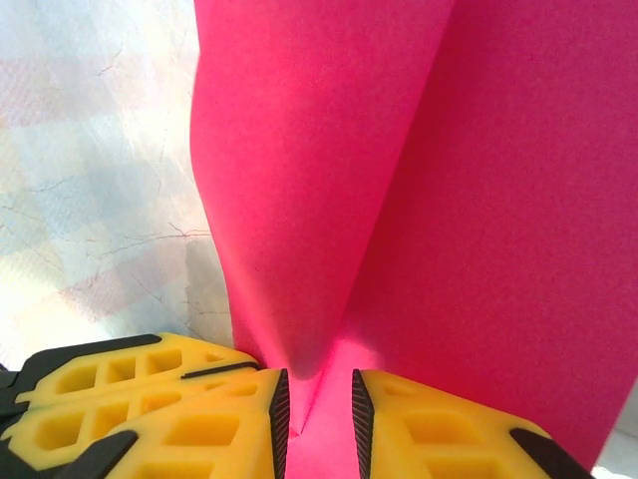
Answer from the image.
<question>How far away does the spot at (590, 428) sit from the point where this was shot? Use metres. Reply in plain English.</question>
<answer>The spot at (590, 428) sits 0.072 m from the camera.</answer>
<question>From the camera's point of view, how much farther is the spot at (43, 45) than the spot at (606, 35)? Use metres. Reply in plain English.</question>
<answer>Subtracting the depth of the spot at (606, 35) from that of the spot at (43, 45) gives 0.077 m.</answer>
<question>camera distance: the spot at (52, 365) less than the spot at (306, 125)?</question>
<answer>no</answer>
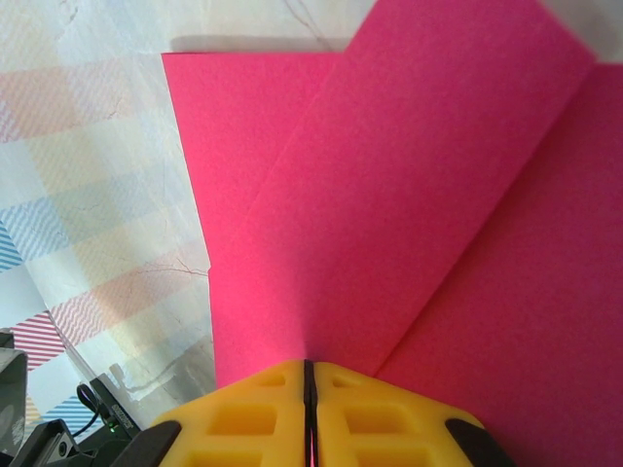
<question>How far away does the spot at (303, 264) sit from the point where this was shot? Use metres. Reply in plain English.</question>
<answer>The spot at (303, 264) sits 0.081 m from the camera.</answer>
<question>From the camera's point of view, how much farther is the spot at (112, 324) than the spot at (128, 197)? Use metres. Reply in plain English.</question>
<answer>Subtracting the depth of the spot at (128, 197) from that of the spot at (112, 324) gives 0.121 m.</answer>
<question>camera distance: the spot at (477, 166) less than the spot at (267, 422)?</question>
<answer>yes</answer>
